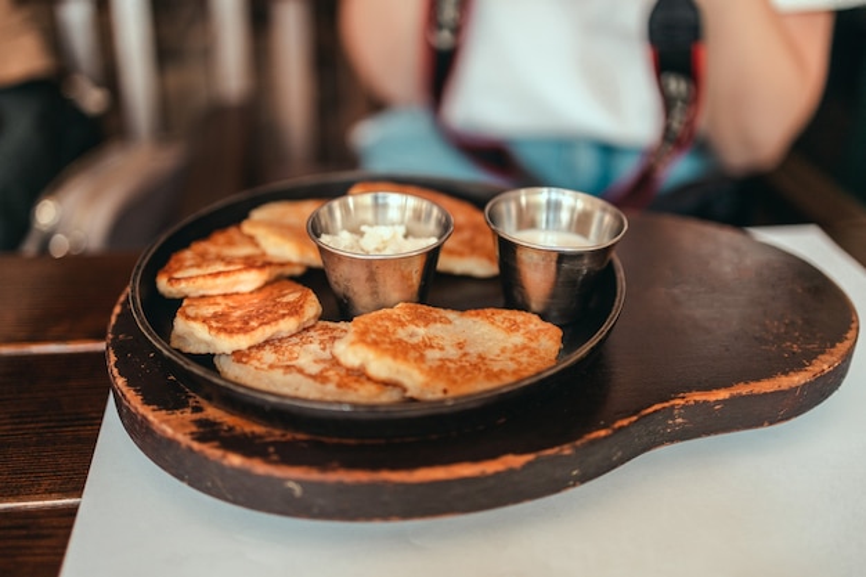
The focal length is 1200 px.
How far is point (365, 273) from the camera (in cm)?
53.9
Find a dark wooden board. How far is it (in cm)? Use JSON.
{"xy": [567, 436], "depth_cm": 48.6}
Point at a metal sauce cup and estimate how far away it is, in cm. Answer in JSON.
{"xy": [379, 270], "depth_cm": 53.8}
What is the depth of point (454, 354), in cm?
51.1
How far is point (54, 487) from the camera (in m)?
0.505
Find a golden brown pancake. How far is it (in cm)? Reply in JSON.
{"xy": [447, 347], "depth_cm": 51.6}
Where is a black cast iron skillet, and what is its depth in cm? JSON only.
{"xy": [361, 414], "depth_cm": 46.4}
